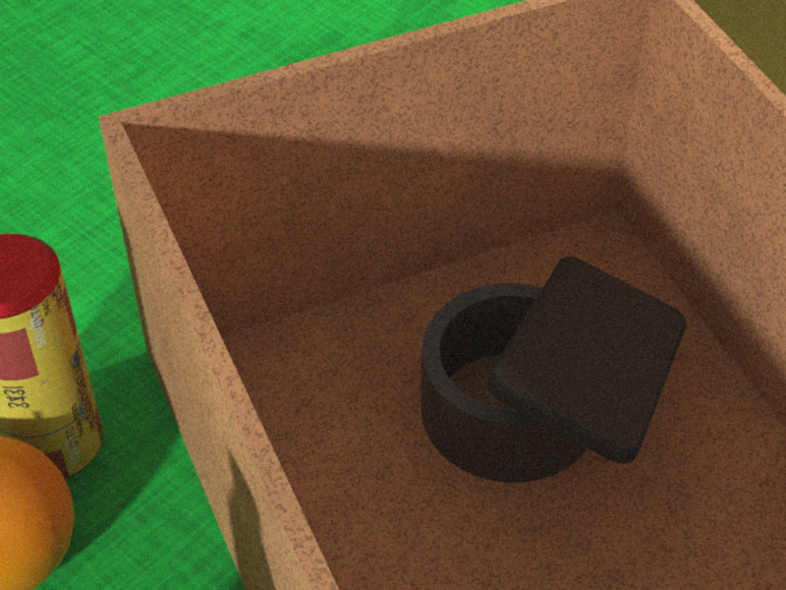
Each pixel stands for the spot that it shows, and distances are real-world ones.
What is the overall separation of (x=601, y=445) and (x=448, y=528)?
0.111 meters

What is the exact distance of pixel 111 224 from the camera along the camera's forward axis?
2.810 ft

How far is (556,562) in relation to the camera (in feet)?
2.272

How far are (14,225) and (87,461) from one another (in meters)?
0.193

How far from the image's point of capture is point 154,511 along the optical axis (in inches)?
28.25

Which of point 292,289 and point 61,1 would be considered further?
point 61,1

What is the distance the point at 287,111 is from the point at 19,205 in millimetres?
248

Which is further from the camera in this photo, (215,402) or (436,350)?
(436,350)

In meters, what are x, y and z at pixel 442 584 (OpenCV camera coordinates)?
(0.024, 0.139, 0.685)

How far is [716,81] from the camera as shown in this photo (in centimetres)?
70.7

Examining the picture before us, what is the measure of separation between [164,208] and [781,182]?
30.0 cm

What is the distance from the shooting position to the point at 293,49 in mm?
970

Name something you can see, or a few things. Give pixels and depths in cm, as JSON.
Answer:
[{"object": "phone", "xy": [590, 359], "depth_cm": 68.4}]

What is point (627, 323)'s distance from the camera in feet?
2.384

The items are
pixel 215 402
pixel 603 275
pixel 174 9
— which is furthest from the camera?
pixel 174 9

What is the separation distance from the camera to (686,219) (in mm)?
780

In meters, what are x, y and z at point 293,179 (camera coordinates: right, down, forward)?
(-0.051, -0.059, 0.730)

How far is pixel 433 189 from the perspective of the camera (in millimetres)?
779
